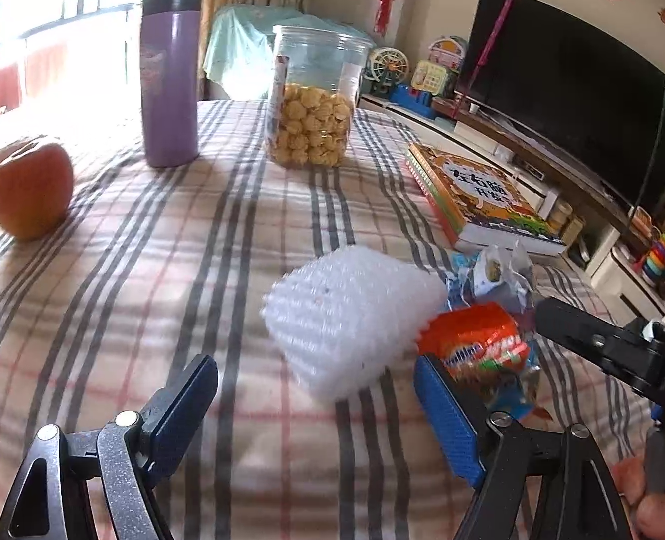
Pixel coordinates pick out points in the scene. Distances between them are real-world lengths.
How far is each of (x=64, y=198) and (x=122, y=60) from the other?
3.55 m

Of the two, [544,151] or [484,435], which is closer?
[484,435]

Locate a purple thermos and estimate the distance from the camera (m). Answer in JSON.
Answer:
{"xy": [171, 78], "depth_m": 0.219}

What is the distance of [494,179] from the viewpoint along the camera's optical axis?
35.4 cm

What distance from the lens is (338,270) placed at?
13.3 cm

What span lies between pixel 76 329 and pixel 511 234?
1.146 ft

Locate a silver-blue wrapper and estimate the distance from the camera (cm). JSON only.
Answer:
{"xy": [497, 272], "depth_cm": 15.5}

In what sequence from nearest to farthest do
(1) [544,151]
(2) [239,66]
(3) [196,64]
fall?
(3) [196,64]
(1) [544,151]
(2) [239,66]

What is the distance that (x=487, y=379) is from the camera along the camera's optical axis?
126 mm

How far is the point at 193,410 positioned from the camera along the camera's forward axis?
8.8 centimetres

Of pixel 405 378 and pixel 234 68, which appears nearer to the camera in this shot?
pixel 405 378

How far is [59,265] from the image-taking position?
0.16 metres

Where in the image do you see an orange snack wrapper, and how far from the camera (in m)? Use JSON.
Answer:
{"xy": [475, 342], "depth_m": 0.133}

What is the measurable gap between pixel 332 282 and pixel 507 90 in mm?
1638

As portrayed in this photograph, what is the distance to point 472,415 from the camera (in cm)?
7.6

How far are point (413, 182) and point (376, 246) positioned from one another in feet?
0.47

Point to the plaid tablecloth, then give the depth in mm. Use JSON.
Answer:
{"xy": [129, 297], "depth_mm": 150}

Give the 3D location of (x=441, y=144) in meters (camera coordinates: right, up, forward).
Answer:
(0.551, 0.626, 1.382)

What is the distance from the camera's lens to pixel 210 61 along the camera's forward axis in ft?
5.33

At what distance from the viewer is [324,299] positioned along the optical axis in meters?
0.12

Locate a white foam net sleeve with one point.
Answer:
(353, 320)

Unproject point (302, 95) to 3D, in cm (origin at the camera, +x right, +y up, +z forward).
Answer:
(-2.7, 17.0, 26.3)

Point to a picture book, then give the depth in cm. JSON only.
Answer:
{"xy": [477, 198], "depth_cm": 29.5}
